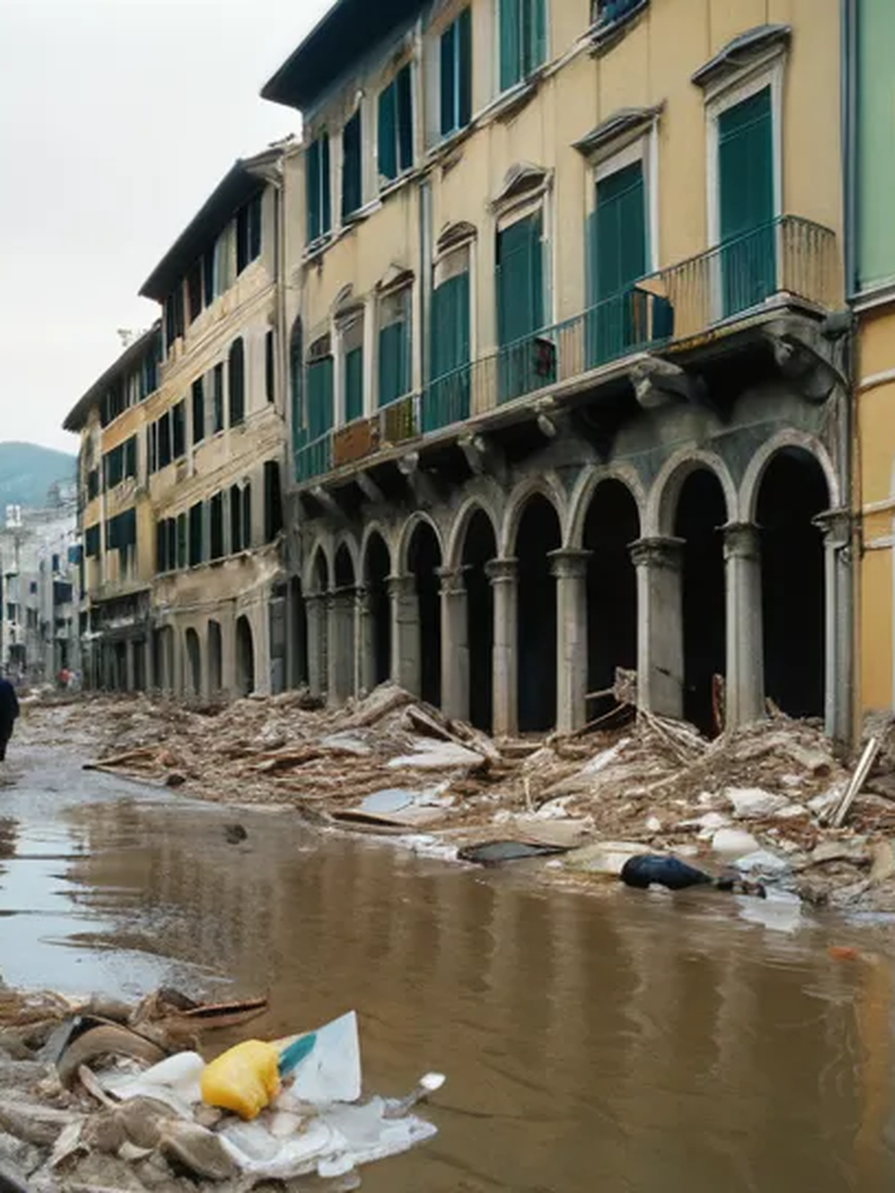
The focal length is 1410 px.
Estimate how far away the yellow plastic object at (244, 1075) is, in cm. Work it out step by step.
Endpoints: (199, 1080), (280, 1080)
Real span ≈ 28.0 cm
Span in pixels = 280 − 199 = 81 px
Distance from the camera = focal length × real span ÷ span in pixels = 1410 × 28.0 ÷ 81 = 487.4 cm
